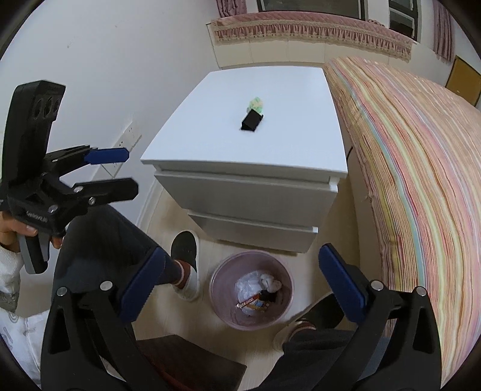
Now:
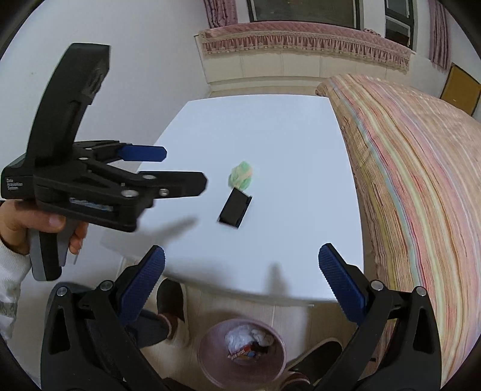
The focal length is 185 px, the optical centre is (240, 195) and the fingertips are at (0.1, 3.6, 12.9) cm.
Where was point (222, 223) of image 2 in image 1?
[242, 130]
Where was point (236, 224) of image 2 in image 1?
[253, 129]
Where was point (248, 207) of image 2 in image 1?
[261, 121]
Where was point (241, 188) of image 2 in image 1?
[256, 110]
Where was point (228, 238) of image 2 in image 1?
[246, 139]
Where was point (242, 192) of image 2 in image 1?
[257, 112]
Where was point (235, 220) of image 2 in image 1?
[252, 126]
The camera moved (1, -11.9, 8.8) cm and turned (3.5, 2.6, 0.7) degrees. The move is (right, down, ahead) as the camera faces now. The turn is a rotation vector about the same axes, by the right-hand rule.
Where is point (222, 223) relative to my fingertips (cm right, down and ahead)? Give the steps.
Same point in image 1: (242, 130)
Lens distortion: small
Corrected for the turn = (242, 130) rotated by (-3.5, -2.6, -0.7) degrees = (233, 142)
Disparity in y = 142 − 223 = -81 px
Pixels from centre = 142 − 195 = -53 px
Depth = (focal length × move down − pixels from centre × move ahead) ÷ disparity = (185 × (-11.9) − (-53) × 8.8) ÷ (-81) = (-2201.5 − (-466.4)) ÷ (-81) = -1735.1 ÷ (-81) = 21.4 cm
Right of the camera = (x − centre x) × depth ÷ focal length = (222 − 240) × 21.4 ÷ 185 = -2.1 cm
Down from the camera = (y − centre y) × depth ÷ focal length = (223 − 195) × 21.4 ÷ 185 = 3.2 cm
From the fingertips = (right, down, depth) − fingertips = (-2.1, 3.2, 21.4) − (0.1, 3.6, 12.9) = (-2.2, -0.4, 8.5) cm
Between the fingers? no
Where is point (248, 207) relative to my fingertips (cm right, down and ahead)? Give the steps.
Same point in image 1: (261, 121)
Lens distortion: too large to triangulate
Depth by eye ≈ 21.3 cm
Right of the camera = (x − centre x) × depth ÷ focal length = (248 − 240) × 21.3 ÷ 185 = 0.9 cm
Down from the camera = (y − centre y) × depth ÷ focal length = (207 − 195) × 21.3 ÷ 185 = 1.4 cm
From the fingertips = (right, down, depth) − fingertips = (0.9, 1.4, 21.3) − (0.1, 3.6, 12.9) = (0.8, -2.2, 8.4) cm
Between the fingers? no
